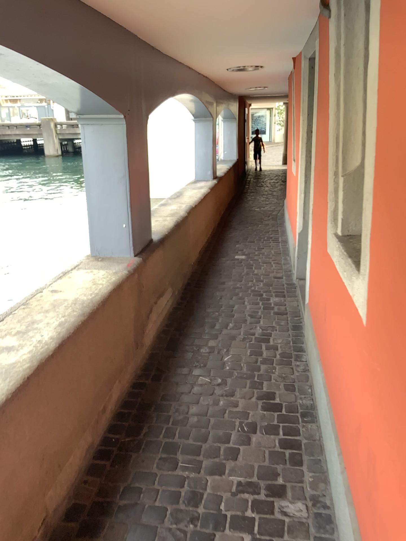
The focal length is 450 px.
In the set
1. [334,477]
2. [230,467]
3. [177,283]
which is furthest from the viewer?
[177,283]

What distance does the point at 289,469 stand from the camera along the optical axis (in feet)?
6.49

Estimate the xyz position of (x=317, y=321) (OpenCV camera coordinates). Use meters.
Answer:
(0.65, 0.32, 2.54)

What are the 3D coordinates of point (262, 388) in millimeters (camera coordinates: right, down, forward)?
(342, 707, 2568)

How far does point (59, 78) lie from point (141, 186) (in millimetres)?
1205

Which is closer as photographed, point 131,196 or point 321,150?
point 321,150

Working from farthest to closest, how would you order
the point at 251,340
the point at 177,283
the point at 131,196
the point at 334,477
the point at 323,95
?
the point at 177,283 > the point at 251,340 > the point at 131,196 > the point at 323,95 > the point at 334,477

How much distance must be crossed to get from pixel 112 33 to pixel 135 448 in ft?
6.92

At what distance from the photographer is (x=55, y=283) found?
8.00ft

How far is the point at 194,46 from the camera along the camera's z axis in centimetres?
317

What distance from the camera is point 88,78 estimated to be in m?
2.13

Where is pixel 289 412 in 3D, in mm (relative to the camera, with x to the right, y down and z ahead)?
(458, 772, 2363)

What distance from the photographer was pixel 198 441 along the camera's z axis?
217 centimetres

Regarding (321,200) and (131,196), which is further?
(131,196)

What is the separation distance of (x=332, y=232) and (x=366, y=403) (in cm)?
91

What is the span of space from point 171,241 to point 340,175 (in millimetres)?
2036

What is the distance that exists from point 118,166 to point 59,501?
184 cm

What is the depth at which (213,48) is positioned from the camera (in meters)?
3.32

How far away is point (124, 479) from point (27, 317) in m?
0.83

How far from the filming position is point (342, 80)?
72.3 inches

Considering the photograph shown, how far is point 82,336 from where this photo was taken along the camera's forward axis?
203 cm

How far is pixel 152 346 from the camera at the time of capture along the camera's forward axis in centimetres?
310
